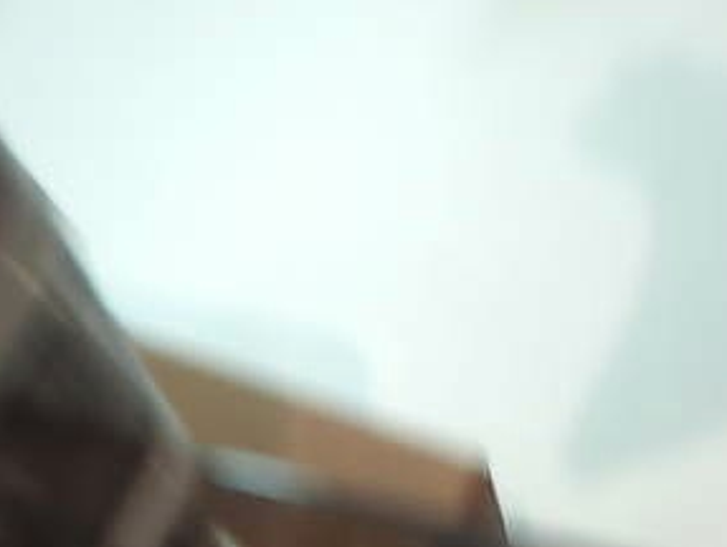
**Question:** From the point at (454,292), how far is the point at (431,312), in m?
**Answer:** That's roughly 0.011 m.

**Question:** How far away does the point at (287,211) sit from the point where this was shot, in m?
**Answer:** About 0.435 m from the camera.

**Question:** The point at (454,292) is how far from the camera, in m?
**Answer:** 0.391 m, roughly.

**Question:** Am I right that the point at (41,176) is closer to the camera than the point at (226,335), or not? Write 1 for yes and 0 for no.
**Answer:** 0

